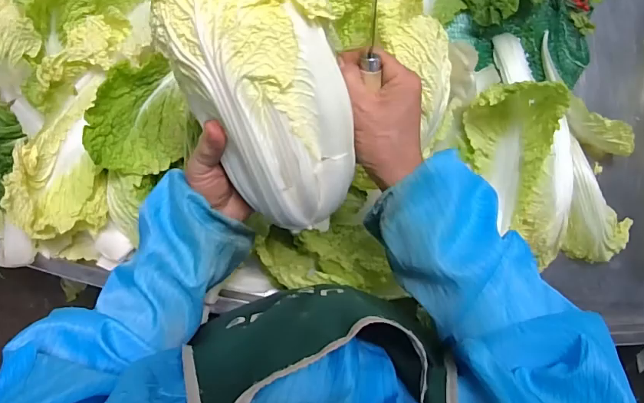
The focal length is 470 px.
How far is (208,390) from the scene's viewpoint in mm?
263

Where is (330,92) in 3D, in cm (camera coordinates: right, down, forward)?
(0.6, -7.3, 31.7)

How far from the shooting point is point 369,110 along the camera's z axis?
1.169 feet

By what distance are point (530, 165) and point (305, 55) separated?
1.230 ft

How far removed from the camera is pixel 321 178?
34.0 centimetres

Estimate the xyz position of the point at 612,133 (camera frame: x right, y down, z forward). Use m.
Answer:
(0.397, -0.071, 0.544)

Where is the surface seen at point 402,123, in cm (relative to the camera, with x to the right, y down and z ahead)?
(6.3, -5.7, 35.7)

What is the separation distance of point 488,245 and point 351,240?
234 millimetres

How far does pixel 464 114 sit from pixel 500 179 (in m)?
0.102

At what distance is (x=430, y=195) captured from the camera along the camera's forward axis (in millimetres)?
352

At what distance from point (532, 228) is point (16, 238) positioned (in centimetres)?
65.4

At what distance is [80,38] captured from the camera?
0.465 meters

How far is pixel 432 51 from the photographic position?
467 millimetres

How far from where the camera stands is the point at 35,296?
4.012ft

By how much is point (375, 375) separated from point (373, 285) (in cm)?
24.6

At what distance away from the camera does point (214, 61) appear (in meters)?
0.298

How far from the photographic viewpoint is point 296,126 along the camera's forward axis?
0.314 meters

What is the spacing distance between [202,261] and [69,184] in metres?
0.233
